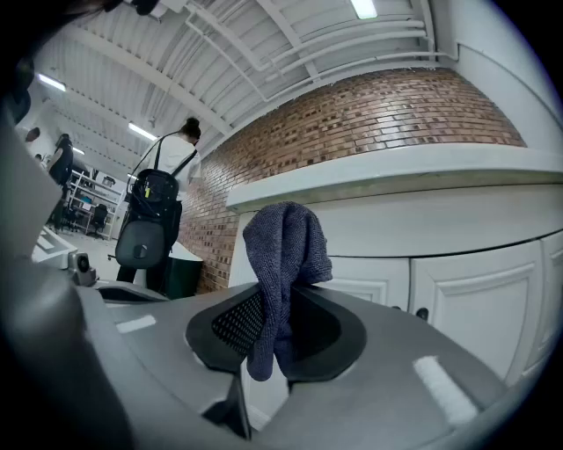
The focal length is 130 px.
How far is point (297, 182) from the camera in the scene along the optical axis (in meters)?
0.204

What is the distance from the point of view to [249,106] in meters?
1.528

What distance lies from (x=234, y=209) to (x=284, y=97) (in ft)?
6.085

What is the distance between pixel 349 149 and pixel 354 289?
830 millimetres

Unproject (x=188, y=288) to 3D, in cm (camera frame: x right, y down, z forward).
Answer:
(-87.3, 62.4, 100.1)

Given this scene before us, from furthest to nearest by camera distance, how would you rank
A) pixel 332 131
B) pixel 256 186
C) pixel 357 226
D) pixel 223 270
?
pixel 223 270 → pixel 332 131 → pixel 256 186 → pixel 357 226

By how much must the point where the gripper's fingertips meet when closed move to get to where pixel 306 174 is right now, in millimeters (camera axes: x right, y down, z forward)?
(44, -127, 92)

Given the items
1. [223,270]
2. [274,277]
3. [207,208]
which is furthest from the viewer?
[207,208]

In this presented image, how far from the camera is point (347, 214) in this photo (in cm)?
19.1

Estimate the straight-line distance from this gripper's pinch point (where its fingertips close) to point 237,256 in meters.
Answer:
0.209

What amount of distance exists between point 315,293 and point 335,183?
5.56 inches

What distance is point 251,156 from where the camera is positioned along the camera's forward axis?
1.281 m

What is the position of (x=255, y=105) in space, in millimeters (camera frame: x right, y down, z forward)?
(-386, -1642, 1493)

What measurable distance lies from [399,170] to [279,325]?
0.690ft

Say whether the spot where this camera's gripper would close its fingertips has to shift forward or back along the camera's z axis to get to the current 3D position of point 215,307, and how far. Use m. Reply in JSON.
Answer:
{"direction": "back", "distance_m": 0.049}

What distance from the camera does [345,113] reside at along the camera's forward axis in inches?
31.66

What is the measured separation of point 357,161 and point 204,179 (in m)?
2.268

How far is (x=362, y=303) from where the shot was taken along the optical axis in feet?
0.209

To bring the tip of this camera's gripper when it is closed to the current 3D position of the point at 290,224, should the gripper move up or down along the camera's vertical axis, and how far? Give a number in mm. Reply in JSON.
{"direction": "up", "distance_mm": 51}

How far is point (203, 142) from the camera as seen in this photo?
2.228 metres

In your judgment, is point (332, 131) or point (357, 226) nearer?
point (357, 226)

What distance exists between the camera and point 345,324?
0.162 ft

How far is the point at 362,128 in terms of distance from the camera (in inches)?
27.37

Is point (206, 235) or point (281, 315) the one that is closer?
point (281, 315)

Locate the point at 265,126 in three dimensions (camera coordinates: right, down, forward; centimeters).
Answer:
(-21.1, -113.3, 137.0)

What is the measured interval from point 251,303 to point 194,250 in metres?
1.675

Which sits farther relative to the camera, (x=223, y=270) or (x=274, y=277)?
(x=223, y=270)
